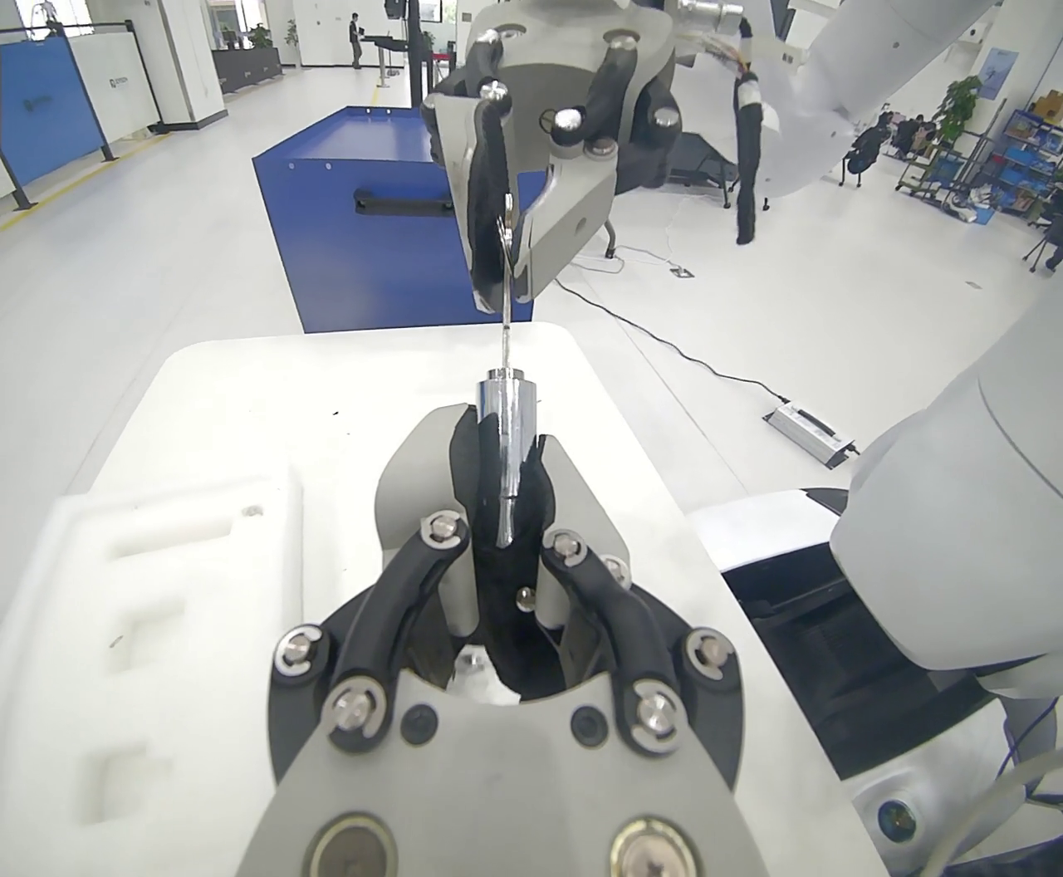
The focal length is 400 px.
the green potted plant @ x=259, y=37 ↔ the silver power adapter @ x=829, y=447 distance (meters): 7.871
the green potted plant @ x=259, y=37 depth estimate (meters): 4.800
